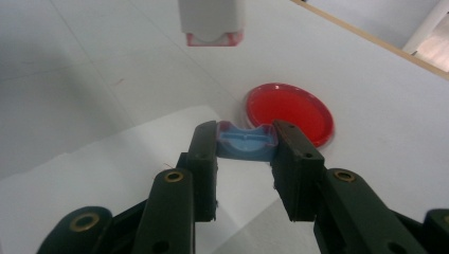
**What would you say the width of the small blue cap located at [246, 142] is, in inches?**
0.4

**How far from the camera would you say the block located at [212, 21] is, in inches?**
3.6

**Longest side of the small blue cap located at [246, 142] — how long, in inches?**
0.9

